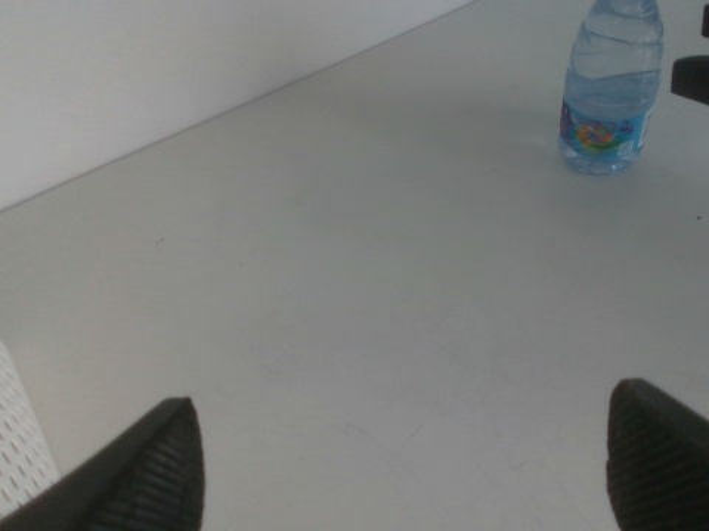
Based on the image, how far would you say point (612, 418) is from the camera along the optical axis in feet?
0.378

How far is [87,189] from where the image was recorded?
0.579 metres

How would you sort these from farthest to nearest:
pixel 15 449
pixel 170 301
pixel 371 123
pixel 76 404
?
1. pixel 371 123
2. pixel 170 301
3. pixel 76 404
4. pixel 15 449

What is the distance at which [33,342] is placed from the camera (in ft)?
1.585

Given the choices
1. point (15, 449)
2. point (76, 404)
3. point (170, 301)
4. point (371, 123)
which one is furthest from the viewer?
point (371, 123)

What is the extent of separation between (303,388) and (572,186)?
255 mm

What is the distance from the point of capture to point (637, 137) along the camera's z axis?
0.480 meters

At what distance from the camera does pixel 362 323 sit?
45.2 cm

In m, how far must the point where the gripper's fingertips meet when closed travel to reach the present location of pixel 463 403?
0.296

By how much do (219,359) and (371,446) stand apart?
12.2 centimetres

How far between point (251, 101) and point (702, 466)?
23.16 inches

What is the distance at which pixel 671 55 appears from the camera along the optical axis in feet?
1.928

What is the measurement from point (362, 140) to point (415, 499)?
1.019 ft

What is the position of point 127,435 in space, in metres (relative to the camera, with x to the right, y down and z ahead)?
(-0.034, 0.025, 0.102)

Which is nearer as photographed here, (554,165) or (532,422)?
(532,422)

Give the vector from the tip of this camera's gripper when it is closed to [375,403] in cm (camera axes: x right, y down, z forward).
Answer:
(0.3, 5.4, 29.5)

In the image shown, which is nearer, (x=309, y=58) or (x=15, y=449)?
(x=15, y=449)

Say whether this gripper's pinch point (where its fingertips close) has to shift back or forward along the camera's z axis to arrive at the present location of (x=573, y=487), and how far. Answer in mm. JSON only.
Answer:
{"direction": "forward", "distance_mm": 245}

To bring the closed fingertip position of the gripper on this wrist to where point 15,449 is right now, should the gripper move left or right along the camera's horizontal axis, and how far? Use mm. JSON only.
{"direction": "left", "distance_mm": 188}

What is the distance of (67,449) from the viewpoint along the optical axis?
16.76 inches

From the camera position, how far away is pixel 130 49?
54.2 centimetres

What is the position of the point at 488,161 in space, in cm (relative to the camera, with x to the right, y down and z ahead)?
(10.8, -8.4, 53.5)

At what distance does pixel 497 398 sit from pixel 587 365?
0.200 feet

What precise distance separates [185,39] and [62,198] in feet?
0.551

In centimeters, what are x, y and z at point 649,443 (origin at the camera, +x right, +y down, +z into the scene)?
(4.5, 2.7, 10.1)

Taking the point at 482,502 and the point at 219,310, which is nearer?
the point at 482,502

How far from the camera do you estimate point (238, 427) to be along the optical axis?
0.417m
